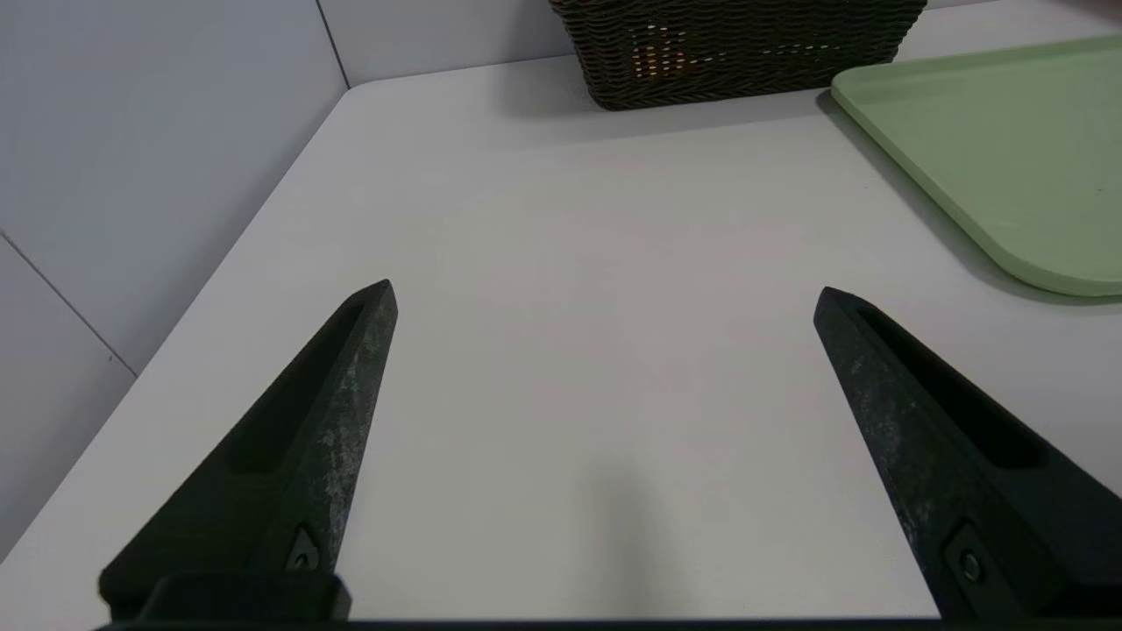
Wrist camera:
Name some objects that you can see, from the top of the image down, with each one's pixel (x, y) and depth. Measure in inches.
dark brown wicker basket: [632, 53], 16.3 in
green tray: [1021, 148], 13.2 in

